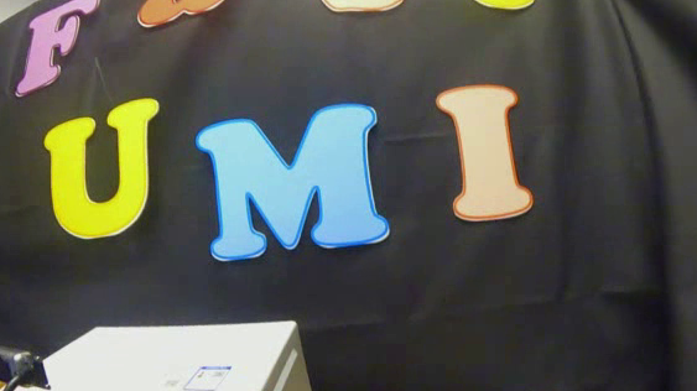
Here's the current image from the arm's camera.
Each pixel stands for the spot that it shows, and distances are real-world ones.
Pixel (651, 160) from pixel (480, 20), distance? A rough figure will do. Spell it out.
forty-seven centimetres
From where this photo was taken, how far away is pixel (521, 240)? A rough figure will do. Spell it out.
seventy centimetres
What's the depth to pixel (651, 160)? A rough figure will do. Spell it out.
fifty-eight centimetres
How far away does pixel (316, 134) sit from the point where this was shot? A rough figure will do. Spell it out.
seventy-three centimetres
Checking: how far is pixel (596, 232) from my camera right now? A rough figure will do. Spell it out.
sixty-six centimetres
